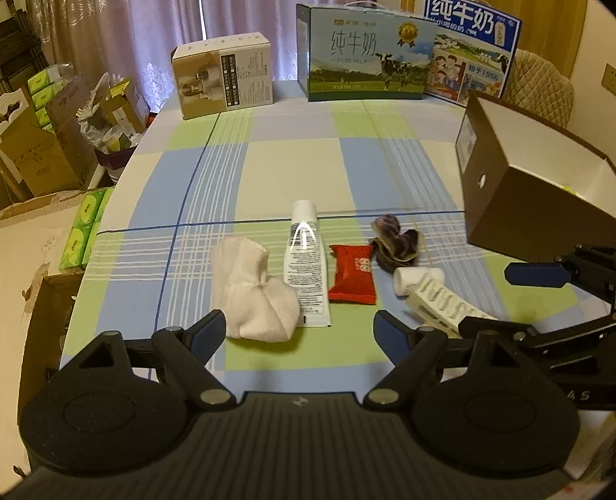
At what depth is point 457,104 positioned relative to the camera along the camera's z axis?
56.6cm

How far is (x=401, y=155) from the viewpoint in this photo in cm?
42.0

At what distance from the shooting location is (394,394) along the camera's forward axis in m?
0.06

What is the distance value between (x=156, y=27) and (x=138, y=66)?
9.49 inches

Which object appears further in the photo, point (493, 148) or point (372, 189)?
point (372, 189)

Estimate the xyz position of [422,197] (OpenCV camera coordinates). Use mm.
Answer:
(165, -66, 360)

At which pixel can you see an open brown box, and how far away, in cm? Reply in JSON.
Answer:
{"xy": [531, 185], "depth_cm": 21.7}

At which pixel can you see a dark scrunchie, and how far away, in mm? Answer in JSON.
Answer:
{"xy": [397, 244], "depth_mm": 261}

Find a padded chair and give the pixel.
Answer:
(539,81)

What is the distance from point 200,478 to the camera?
36 millimetres

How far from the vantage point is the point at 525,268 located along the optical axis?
0.543 feet

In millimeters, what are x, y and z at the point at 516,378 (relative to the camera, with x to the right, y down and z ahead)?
(58, 36, 55)

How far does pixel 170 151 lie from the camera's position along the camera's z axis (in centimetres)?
42.7

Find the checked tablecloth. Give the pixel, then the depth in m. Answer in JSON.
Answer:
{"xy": [293, 169], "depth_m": 0.391}

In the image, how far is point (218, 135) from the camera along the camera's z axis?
452mm

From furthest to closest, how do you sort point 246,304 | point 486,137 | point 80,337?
point 486,137 → point 80,337 → point 246,304

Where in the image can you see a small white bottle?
(418, 281)

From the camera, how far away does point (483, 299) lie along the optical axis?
26.3cm

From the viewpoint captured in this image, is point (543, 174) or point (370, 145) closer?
point (543, 174)

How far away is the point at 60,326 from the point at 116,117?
0.73 m

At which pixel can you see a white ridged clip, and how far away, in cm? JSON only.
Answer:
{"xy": [443, 304], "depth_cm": 21.5}

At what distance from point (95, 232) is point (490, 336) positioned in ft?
2.40

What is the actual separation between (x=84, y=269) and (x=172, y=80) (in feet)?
3.93
